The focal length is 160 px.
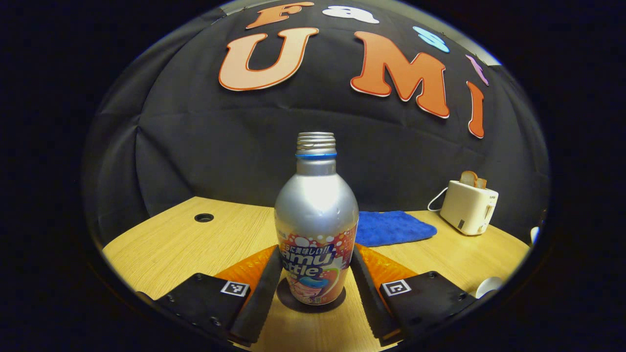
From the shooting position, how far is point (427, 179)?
1.461ft

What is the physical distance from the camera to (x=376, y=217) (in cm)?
37.4

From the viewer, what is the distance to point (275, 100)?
0.339 meters

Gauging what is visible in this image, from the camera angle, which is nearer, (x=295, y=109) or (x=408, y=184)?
(x=295, y=109)

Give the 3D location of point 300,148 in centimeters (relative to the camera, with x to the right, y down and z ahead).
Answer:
(-0.8, -2.1, 9.1)

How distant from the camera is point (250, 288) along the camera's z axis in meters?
0.062

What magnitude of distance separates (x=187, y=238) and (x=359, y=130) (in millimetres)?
492

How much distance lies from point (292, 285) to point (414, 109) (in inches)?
21.14

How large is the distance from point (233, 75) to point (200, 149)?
268 mm

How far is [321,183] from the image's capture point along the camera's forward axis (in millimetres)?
90

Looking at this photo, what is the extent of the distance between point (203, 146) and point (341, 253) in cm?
46.8

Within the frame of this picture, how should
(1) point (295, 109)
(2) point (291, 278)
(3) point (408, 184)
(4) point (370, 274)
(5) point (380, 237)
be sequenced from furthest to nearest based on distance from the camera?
(3) point (408, 184), (1) point (295, 109), (5) point (380, 237), (2) point (291, 278), (4) point (370, 274)

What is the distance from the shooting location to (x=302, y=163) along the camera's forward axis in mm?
91

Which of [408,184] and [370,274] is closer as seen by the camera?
[370,274]

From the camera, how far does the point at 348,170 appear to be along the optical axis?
0.410 metres

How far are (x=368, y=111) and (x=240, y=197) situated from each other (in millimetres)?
449

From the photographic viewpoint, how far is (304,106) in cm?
34.8

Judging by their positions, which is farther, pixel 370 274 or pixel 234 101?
pixel 234 101

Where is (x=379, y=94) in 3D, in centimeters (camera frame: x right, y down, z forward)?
(17.7, -26.1, 34.0)

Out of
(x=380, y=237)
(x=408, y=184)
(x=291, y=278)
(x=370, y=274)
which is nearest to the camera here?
(x=370, y=274)

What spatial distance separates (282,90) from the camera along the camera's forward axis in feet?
1.084

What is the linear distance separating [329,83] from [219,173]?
41.1cm

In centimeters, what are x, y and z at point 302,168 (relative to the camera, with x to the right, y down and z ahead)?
(-0.7, -0.7, 9.2)
